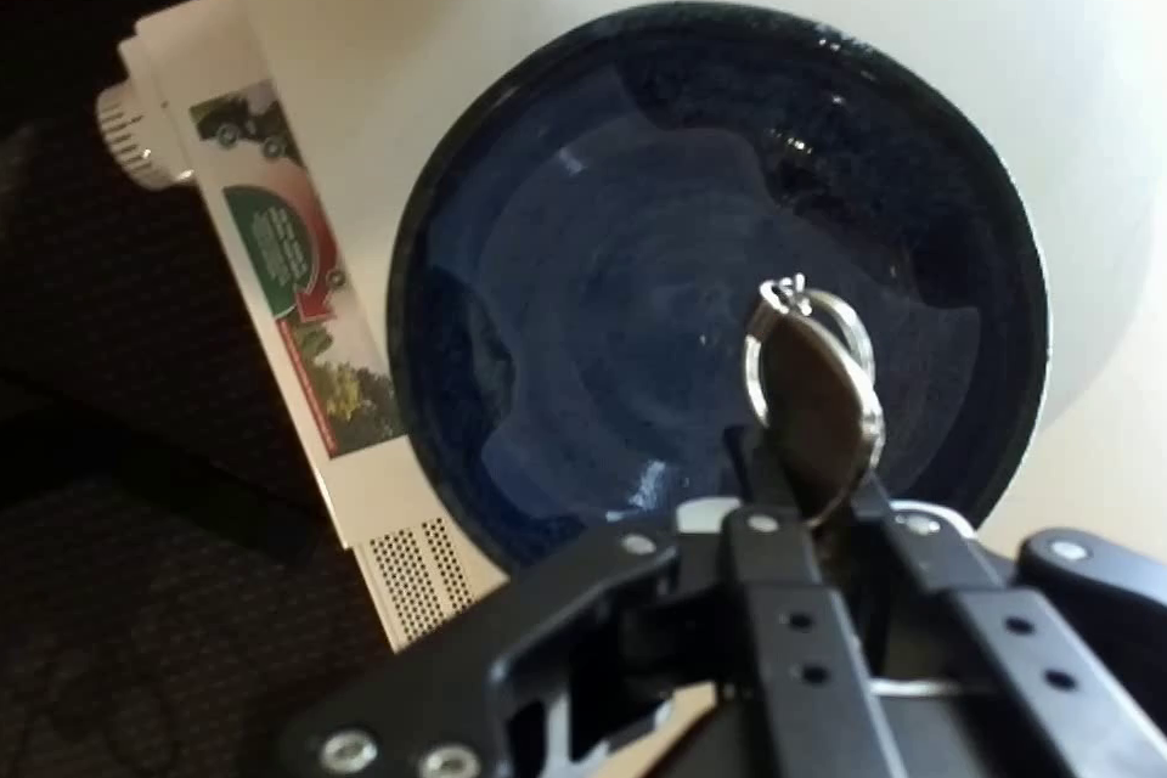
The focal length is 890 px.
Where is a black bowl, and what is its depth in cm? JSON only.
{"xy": [704, 153], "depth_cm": 29.0}
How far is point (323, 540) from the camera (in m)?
1.121
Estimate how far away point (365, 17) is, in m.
0.297
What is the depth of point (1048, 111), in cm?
30.5
